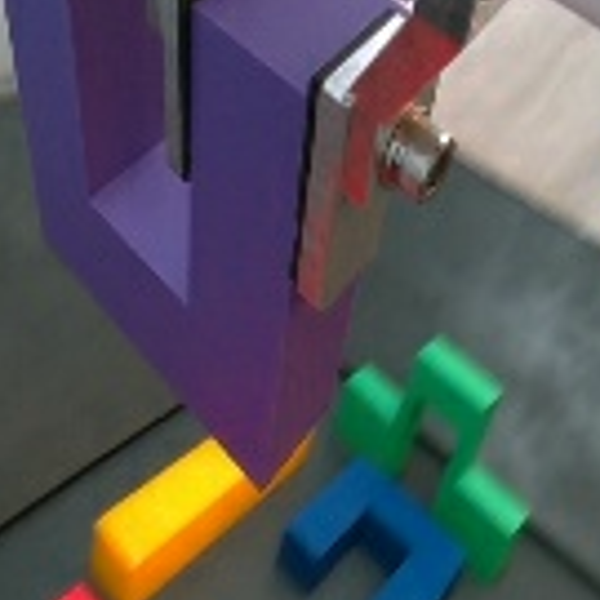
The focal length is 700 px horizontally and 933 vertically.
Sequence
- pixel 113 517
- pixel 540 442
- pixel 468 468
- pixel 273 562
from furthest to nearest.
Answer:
pixel 540 442 > pixel 468 468 > pixel 273 562 > pixel 113 517

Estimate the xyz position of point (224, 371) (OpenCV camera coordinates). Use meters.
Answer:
(-0.019, 0.014, 0.175)

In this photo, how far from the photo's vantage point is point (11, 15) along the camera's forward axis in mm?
176

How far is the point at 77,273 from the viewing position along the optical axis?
0.215 metres

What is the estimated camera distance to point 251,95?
5.06 inches

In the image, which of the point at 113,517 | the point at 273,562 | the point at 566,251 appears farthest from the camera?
the point at 566,251

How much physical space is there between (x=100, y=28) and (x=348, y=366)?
20.94 inches

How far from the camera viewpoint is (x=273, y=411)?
0.551 ft

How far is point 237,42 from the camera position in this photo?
4.94 inches

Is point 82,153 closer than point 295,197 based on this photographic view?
No

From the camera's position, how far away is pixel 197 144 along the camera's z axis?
14.5cm

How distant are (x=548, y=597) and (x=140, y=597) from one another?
32.6 centimetres

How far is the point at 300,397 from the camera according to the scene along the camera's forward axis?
0.178m

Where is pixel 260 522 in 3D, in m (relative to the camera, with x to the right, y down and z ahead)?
(-0.031, 0.127, 0.527)

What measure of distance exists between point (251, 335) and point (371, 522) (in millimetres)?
390

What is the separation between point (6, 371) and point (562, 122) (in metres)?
0.553

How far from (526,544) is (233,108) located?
53.9cm

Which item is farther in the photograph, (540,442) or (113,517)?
(540,442)

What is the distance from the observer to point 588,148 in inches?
28.11

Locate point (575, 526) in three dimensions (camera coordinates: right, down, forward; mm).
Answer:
(228, 142, 600)

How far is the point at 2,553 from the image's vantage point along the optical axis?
437 millimetres

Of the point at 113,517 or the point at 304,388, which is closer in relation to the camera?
the point at 304,388

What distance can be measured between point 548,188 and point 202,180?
0.656 meters
